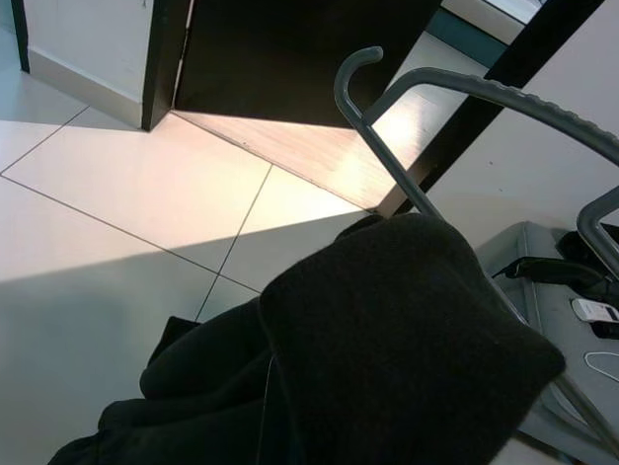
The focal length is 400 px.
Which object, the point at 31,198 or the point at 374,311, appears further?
the point at 31,198

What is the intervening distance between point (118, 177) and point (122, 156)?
75 millimetres

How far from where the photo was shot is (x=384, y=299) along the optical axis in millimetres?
86

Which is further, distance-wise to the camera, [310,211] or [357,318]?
[310,211]

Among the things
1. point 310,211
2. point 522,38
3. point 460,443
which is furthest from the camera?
point 310,211

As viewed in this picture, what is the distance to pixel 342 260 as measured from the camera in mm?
92

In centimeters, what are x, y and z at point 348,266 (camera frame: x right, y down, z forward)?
(0.9, 0.8, 9.0)

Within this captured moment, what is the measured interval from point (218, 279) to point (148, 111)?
0.540 meters

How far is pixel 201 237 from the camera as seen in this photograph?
3.552 feet

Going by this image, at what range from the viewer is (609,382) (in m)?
0.843

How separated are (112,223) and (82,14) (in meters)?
0.544

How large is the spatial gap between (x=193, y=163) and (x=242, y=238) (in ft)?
0.960

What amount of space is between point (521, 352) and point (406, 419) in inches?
1.09

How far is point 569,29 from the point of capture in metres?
0.853

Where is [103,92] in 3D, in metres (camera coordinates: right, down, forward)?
(-0.599, -0.407, 1.175)

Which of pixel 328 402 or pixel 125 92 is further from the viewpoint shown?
pixel 125 92

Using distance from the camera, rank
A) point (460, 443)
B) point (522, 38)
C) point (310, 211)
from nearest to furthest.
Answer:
point (460, 443) < point (522, 38) < point (310, 211)

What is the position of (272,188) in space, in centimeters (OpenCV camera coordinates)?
(-11.6, -14.0, 128.0)

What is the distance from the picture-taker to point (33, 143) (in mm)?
1064

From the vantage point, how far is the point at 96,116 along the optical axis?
1198 millimetres

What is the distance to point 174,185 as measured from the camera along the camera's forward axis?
3.773ft

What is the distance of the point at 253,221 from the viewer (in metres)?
1.175
